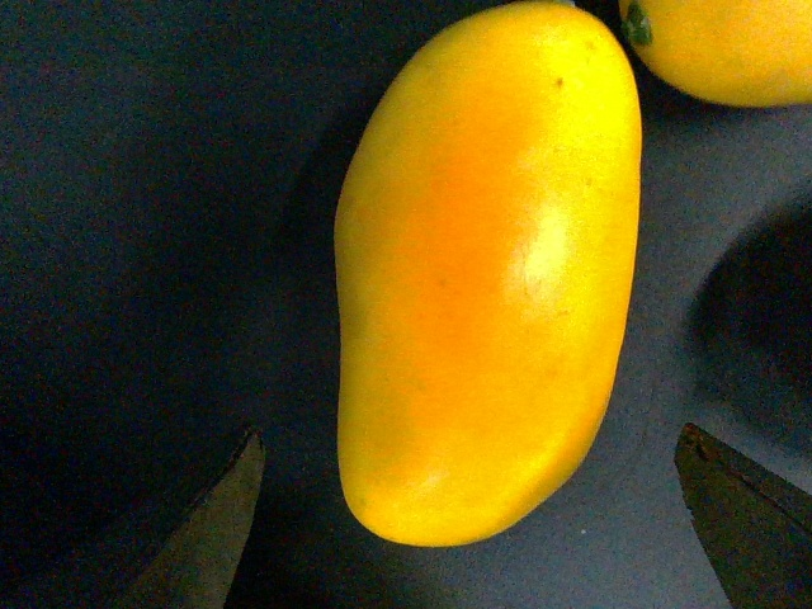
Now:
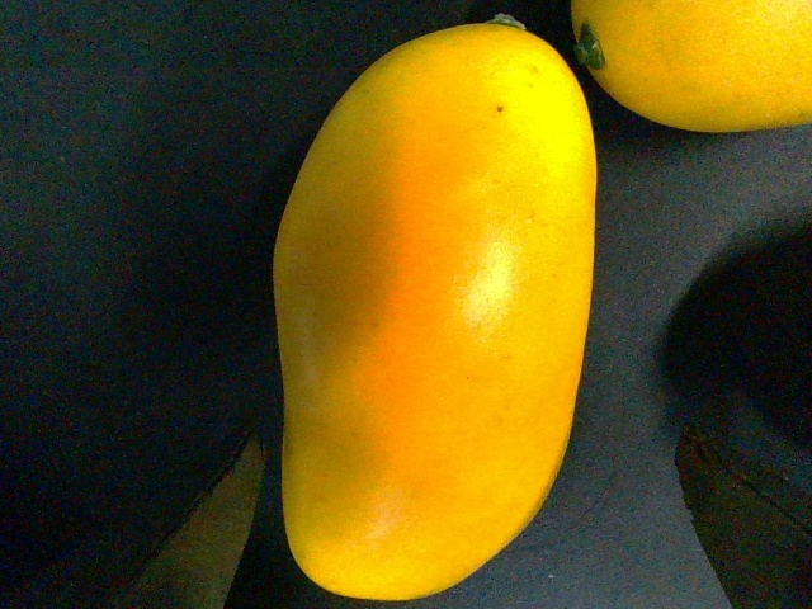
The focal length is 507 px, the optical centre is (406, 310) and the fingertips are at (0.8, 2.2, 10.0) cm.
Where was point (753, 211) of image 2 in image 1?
[785, 183]
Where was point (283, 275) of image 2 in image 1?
[347, 242]
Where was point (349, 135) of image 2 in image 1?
[411, 106]
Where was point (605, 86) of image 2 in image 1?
[650, 64]
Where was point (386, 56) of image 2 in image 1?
[444, 32]
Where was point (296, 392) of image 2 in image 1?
[356, 349]
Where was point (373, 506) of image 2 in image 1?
[431, 453]
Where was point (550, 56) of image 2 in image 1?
[603, 33]
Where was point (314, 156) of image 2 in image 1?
[374, 127]
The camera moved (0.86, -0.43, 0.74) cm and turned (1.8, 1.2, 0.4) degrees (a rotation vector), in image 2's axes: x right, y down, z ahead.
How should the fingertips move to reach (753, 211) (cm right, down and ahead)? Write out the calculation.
Match in image 1: (785, 183)
Lens distortion: small, but there's too little parallax to triangulate reliably
Estimated depth ≈ 11.4 cm
Right of the camera = (x − centre x) × depth ÷ focal length = (753 − 406) × 11.4 ÷ 507 = 7.8 cm
Down from the camera = (y − centre y) × depth ÷ focal length = (211 − 310) × 11.4 ÷ 507 = -2.2 cm
Offset = (right, down, depth) − fingertips = (7.8, -2.2, 11.4) − (0.8, 2.2, 10.0) = (7.0, -4.4, 1.4) cm
Would the fingertips close on that exact spot? no
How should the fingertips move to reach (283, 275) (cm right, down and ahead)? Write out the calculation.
Match in image 1: (347, 242)
Lens distortion: small
With the camera's turn undone = (347, 242) rotated by (-1.8, -1.2, -0.4) degrees = (336, 258)
Disparity in x = 336 − 283 = 53 px
Pixels from centre = 336 − 406 = -70 px
Depth = (focal length × move right − pixels from centre × move ahead) ÷ disparity = (507 × 0.86 − (-70) × 0.74) ÷ 53 = (436.02 − (-51.8)) ÷ 53 = 487.82 ÷ 53 = 9.2 cm
Right of the camera = (x − centre x) × depth ÷ focal length = (283 − 406) × 9.2 ÷ 507 = -2.2 cm
Down from the camera = (y − centre y) × depth ÷ focal length = (275 − 310) × 9.2 ÷ 507 = -0.6 cm
Offset = (right, down, depth) − fingertips = (-2.2, -0.6, 9.2) − (0.8, 2.2, 10.0) = (-3.0, -2.8, -0.8) cm
Would the fingertips close on that exact spot? no
